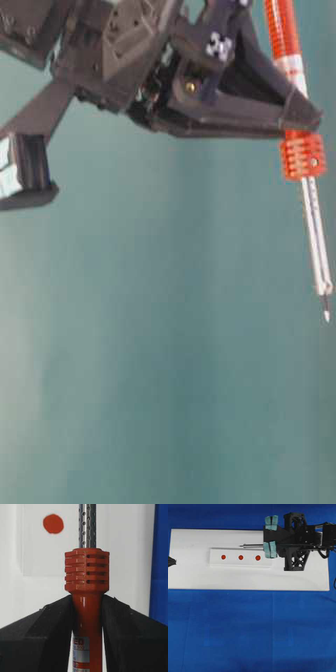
In this picture, how far from the camera is the soldering iron located at x=86, y=613? 0.150 metres
what is distance of the surface at x=93, y=524 to the camera 0.155 metres
Where along the depth axis is the surface at x=161, y=614, counting from the camera? 0.345 metres
Which is nearer in depth, the surface at x=100, y=651 or the surface at x=149, y=669? the surface at x=149, y=669
Can you tell me which is farther away, the surface at x=140, y=657 or the surface at x=96, y=621? the surface at x=96, y=621
Work out how far the surface at x=141, y=573 is from the camera's viewpoint. 0.324 metres
how far the surface at x=100, y=651 from the soldering iron located at x=86, y=613 0.022 metres
